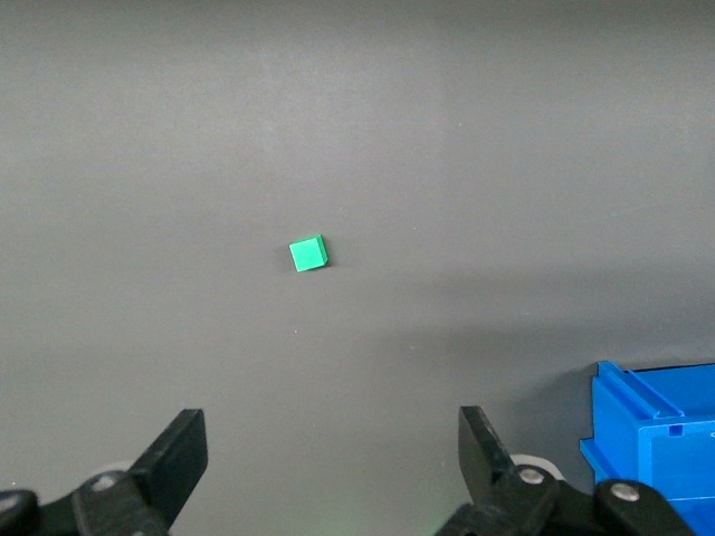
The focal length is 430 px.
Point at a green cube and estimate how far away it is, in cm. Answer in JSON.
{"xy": [308, 251], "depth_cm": 53.2}
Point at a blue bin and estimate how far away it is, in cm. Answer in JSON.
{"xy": [654, 415], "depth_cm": 45.2}
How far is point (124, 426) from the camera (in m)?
0.64
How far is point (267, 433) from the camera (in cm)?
62.9
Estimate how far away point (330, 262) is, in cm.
56.6
